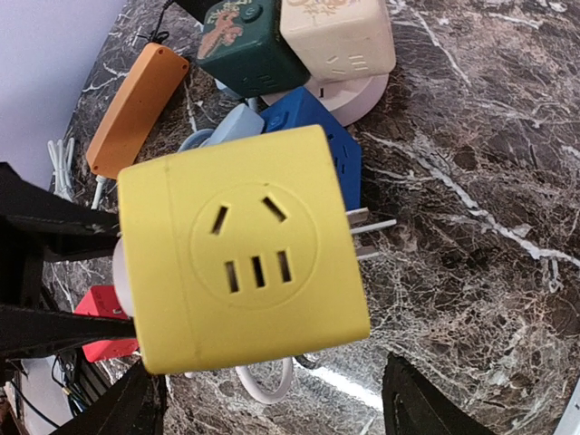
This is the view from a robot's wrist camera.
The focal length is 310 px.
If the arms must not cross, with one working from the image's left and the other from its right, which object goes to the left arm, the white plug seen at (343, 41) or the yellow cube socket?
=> The yellow cube socket.
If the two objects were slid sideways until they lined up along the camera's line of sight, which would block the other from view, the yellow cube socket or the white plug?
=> The yellow cube socket.
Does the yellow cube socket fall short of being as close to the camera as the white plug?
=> No.
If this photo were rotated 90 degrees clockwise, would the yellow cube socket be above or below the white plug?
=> Above.
